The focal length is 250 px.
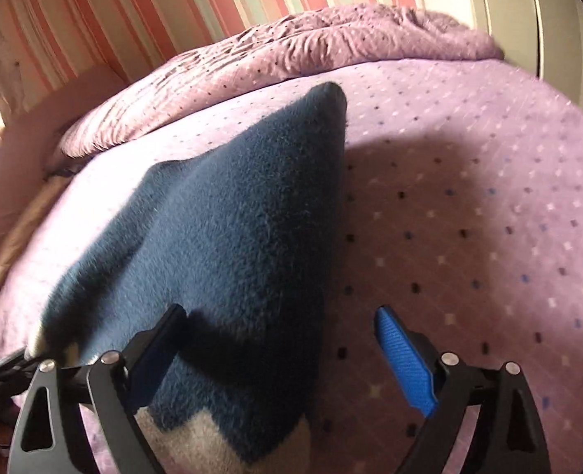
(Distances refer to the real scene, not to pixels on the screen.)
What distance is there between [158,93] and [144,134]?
0.501ft

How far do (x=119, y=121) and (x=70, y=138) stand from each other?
1.412 ft

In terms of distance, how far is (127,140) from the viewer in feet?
2.43

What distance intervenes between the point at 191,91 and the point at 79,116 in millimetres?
962

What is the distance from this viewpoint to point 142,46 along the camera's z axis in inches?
46.97

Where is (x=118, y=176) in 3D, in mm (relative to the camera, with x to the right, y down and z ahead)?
(-491, -173, 590)

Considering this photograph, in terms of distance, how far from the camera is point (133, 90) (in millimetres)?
723

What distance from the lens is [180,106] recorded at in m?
0.65

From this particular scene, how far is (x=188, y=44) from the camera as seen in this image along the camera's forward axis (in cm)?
121.9

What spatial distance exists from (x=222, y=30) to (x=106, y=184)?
125.9cm

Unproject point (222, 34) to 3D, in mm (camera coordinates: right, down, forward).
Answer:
(-411, -1259, 1165)

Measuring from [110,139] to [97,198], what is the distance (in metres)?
0.35

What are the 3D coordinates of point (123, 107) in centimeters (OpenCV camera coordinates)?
(-61.9, -48.5, 70.7)

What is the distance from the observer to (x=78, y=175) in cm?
80.8

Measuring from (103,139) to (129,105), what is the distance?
0.602ft

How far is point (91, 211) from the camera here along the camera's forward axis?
20.79 inches

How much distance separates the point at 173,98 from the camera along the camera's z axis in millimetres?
643

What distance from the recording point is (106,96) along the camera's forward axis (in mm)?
1258
